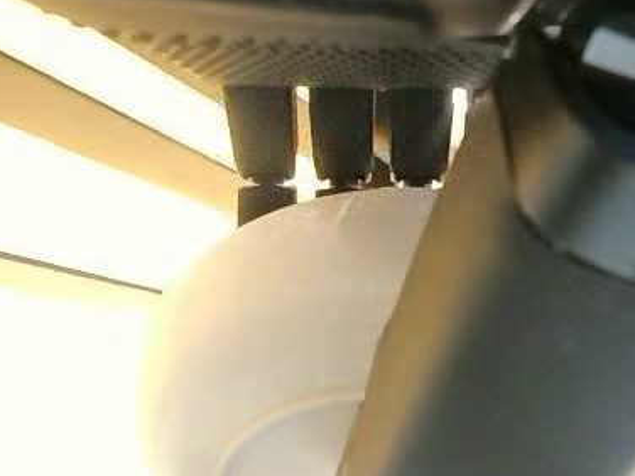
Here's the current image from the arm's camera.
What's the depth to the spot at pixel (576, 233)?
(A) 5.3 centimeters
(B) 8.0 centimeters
A
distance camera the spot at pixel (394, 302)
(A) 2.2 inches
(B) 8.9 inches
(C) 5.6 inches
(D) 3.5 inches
D
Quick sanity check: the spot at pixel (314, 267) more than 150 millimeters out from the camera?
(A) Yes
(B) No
B
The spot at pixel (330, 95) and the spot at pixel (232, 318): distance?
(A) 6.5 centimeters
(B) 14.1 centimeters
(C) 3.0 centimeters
A
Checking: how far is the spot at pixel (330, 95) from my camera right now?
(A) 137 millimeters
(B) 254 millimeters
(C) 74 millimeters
A
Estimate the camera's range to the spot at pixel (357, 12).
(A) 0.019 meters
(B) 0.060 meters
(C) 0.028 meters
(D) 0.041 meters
B
